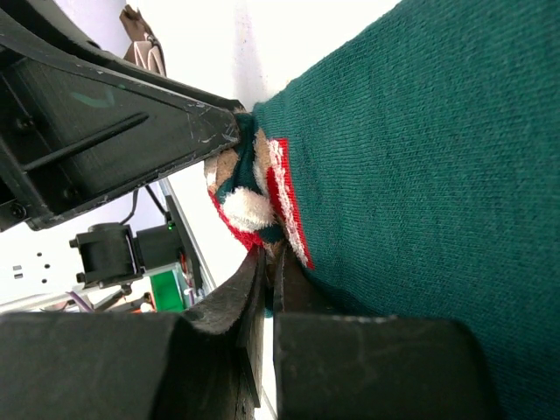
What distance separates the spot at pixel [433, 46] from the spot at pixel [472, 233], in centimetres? 3.4 cm
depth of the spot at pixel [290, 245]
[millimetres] 135 mm
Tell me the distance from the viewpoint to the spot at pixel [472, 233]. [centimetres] 6.1 cm
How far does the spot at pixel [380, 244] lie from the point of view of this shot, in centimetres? 8.1 cm
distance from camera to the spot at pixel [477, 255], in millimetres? 61 mm
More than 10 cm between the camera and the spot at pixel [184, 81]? yes
